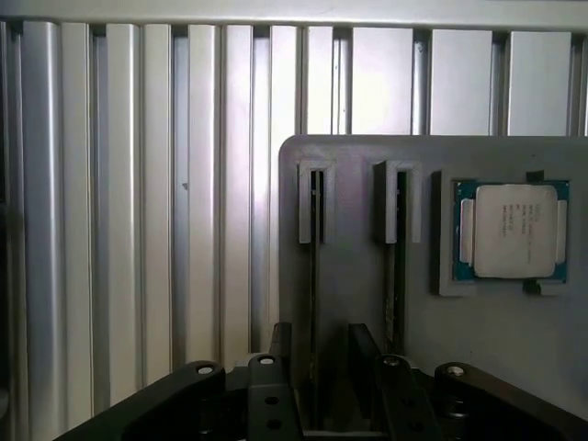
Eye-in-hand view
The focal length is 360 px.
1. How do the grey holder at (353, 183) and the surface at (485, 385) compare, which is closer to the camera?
The surface at (485, 385) is nearer.
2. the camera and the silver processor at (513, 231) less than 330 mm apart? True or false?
true
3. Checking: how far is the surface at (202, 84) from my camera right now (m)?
Maybe 0.181 m.
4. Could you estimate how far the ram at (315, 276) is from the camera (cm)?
Roughly 16.8 cm from the viewpoint.
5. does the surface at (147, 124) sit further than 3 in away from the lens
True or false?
true
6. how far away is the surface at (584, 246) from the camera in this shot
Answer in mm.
175 mm, roughly.
